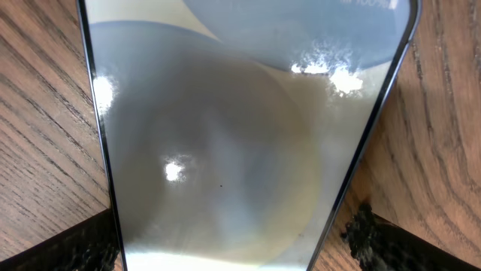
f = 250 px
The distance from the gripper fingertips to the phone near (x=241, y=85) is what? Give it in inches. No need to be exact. 2 inches
